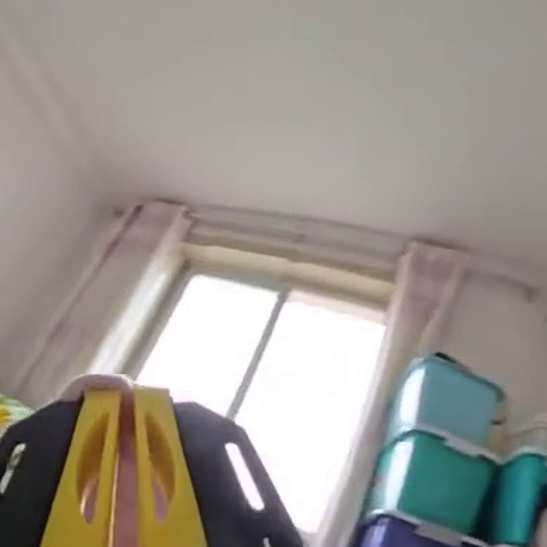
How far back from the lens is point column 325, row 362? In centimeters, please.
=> 259.1cm
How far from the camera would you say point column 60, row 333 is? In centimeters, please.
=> 233.2cm
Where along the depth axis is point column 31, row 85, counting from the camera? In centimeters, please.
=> 230.3cm
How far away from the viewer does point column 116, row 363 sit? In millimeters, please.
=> 2391mm
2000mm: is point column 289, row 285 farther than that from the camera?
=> Yes
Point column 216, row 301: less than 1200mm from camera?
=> No
